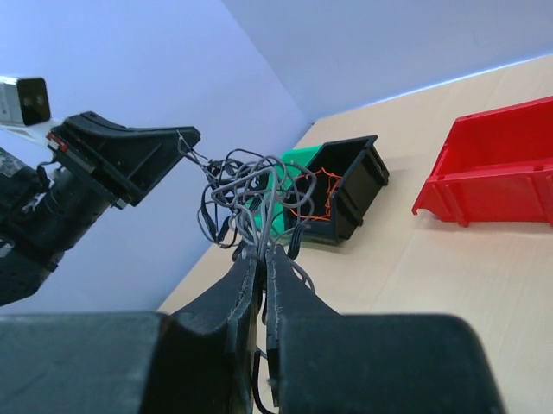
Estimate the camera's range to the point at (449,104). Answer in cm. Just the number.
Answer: 61.2
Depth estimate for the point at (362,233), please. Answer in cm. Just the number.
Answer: 50.9
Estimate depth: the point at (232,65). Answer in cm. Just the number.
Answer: 90.2
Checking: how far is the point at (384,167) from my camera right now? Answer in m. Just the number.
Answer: 0.551
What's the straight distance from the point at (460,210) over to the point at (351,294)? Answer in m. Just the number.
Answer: 0.165
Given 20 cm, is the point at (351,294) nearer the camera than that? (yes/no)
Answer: no
